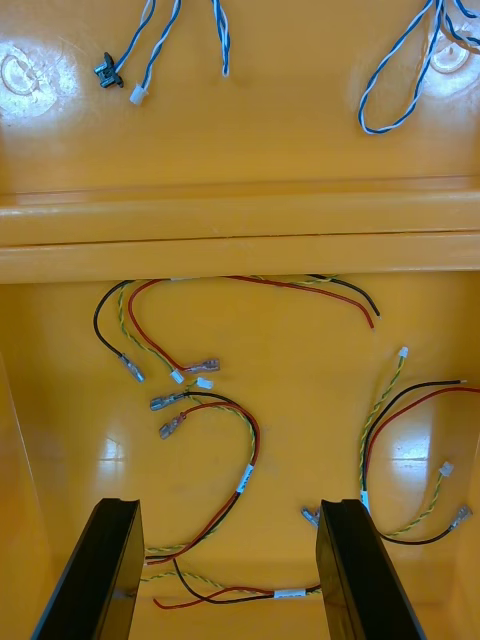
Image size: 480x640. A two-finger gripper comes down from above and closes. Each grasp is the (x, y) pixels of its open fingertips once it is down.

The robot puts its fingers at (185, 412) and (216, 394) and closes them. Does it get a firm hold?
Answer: No

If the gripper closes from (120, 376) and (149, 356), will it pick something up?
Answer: Yes

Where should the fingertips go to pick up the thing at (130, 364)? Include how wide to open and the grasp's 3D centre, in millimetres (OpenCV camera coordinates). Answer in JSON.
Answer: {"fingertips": [[112, 370], [145, 347]], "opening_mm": 27, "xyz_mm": [-62, 24, 238]}

